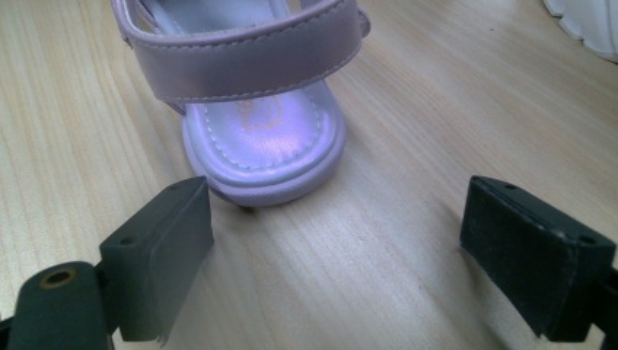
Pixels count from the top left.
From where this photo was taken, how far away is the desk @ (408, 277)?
Approximately 9.7 cm.

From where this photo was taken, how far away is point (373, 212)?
Approximately 10.8 cm.

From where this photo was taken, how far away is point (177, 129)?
Approximately 12.5 cm.

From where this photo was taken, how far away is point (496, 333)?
Approximately 9.0 cm.

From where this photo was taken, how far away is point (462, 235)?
Approximately 10.0 cm.

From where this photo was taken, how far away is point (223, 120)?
Approximately 11.0 cm.

